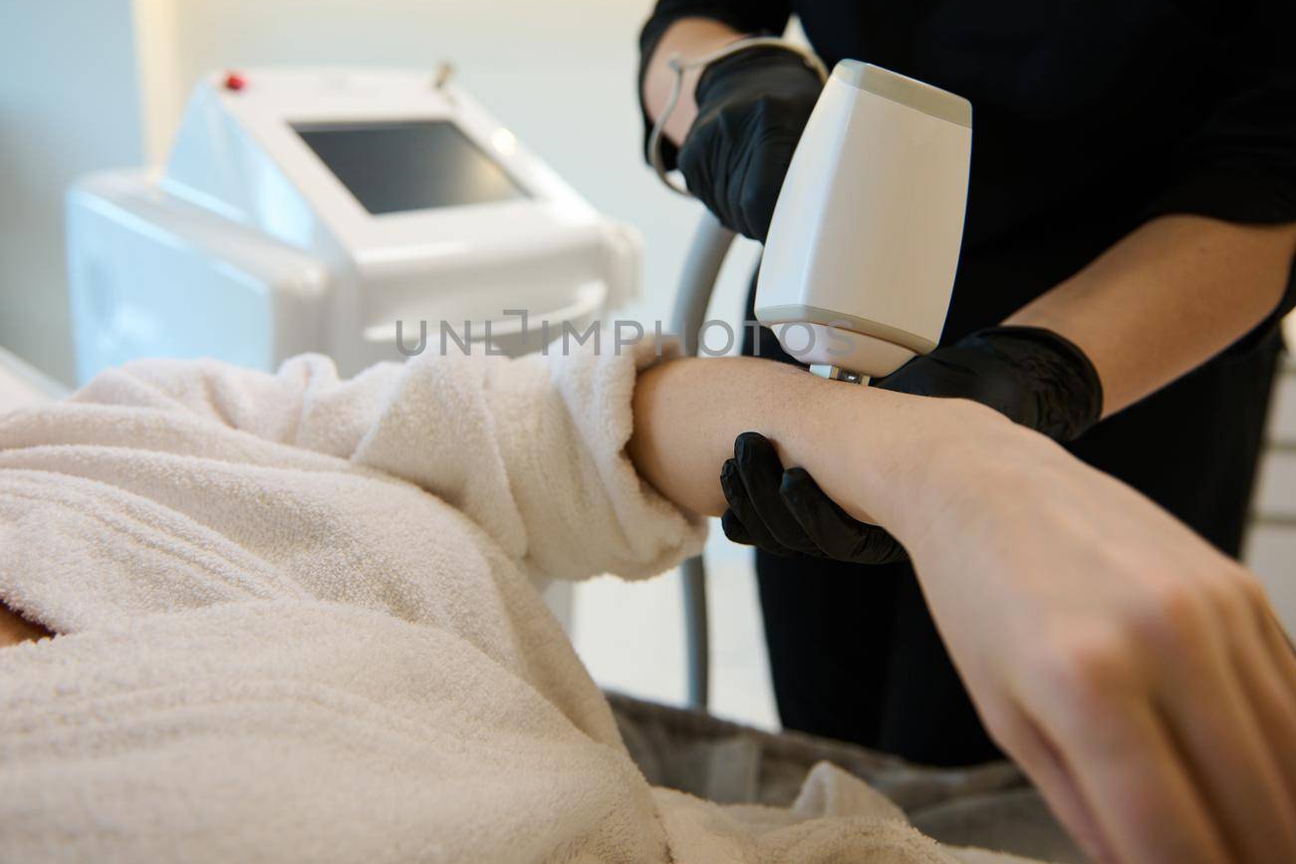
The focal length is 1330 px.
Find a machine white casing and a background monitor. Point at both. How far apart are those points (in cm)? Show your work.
Machine white casing: at (321, 246), depth ≈ 96.5 cm
Background monitor: at (408, 164), depth ≈ 109.6 cm
Offset across the image ≈ 8.7 cm
Depth offset = 109.6 - 96.5 = 13.1 cm
Total distance = sqrt(offset across the image^2 + depth offset^2) = sqrt(8.7^2 + 13.1^2) = 15.7 cm
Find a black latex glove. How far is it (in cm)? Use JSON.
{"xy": [947, 371], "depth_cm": 66.6}
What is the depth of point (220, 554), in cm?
66.6
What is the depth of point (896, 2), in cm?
85.9
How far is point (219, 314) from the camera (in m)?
0.963
